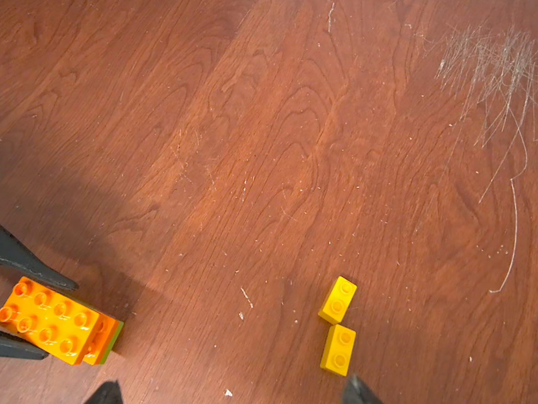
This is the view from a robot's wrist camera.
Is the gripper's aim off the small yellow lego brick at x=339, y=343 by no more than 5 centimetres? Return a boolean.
false
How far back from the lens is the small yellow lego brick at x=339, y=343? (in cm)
23.8 centimetres
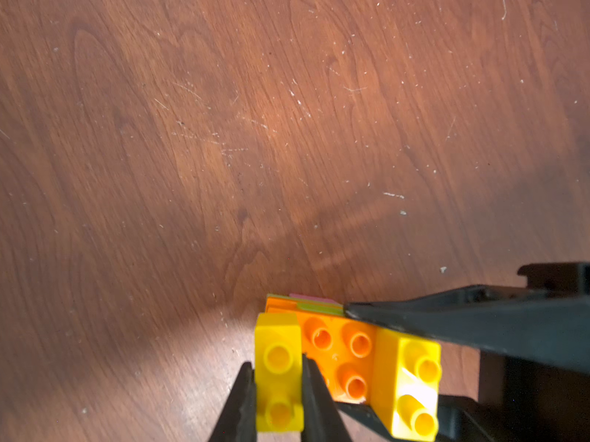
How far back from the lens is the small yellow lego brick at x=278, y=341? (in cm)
7.7 centimetres
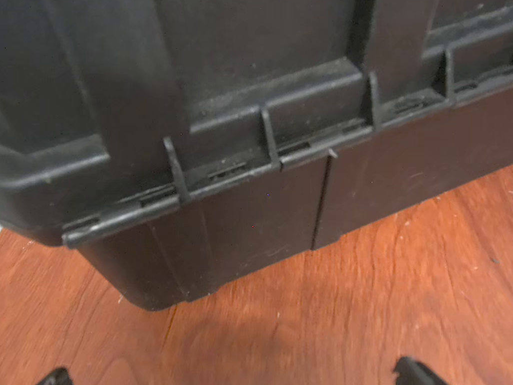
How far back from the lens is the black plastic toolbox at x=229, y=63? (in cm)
8.5 centimetres
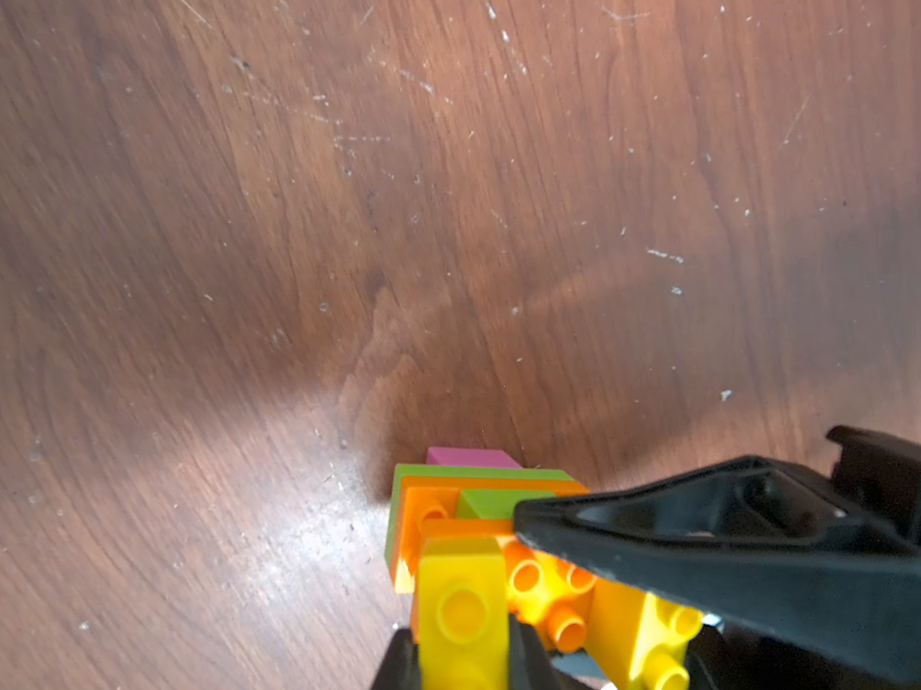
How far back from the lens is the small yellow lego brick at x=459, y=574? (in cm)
8.0 centimetres
